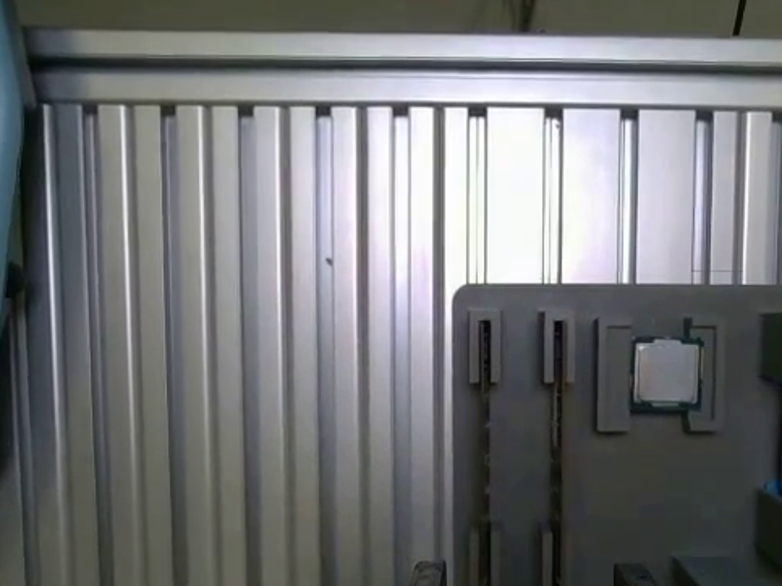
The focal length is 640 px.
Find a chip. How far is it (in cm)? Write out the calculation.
Pixel: (666, 374)
Endpoints: (667, 339), (667, 407)
Size in the image = 407 - 339 = 68 px
True size: about 3.4 cm
Distance from the camera = focal length * true size / size in the image = 640 * 3.4 / 68 = 32.0 cm
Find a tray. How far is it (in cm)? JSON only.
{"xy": [679, 505], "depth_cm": 33.5}
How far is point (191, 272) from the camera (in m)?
0.331
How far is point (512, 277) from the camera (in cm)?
33.3
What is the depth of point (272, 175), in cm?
32.9
